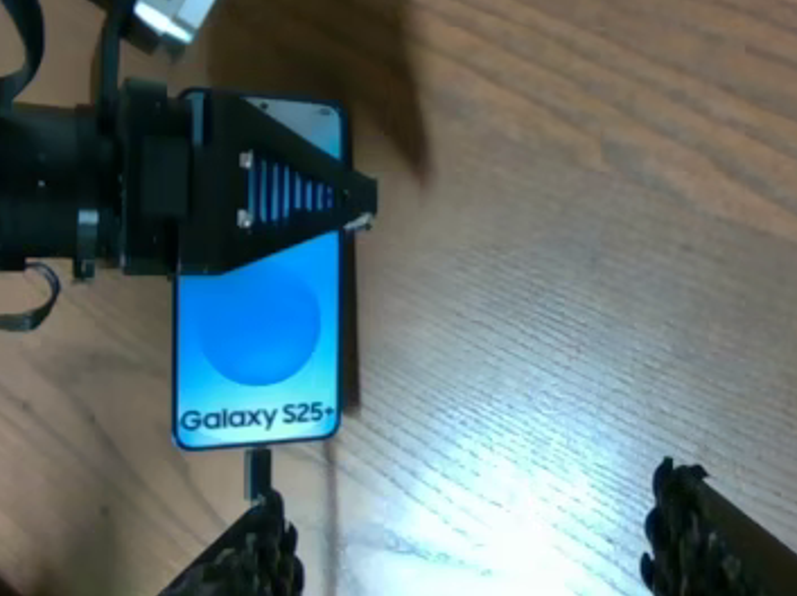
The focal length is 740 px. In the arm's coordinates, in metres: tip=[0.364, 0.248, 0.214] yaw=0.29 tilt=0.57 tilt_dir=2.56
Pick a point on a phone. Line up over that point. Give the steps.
Phone: at (263, 314)
Going straight down, the gripper lands at: (659, 371)
Offset right in the picture ≈ -0.163 m
Offset up in the picture ≈ 0.021 m
Picture right, in the arm's axes = (cos(yaw), sin(yaw)) = (cos(0.29), sin(0.29)) = (0.958, 0.286)
Picture up, in the arm's axes = (-sin(yaw), cos(yaw)) = (-0.286, 0.958)
Move = offset right * picture right + offset up * picture up = -0.163 * (0.958, 0.286) + 0.021 * (-0.286, 0.958) = (-0.162, -0.026) m
Goal = tip + move = (0.364, 0.248) + (-0.162, -0.026) = (0.202, 0.222) m
Distance to move = sqrt((-0.162)^2 + (-0.026)^2) = 0.164 m
Lined up already (within 0.02 m)? 0.164 >= 0.02, so no
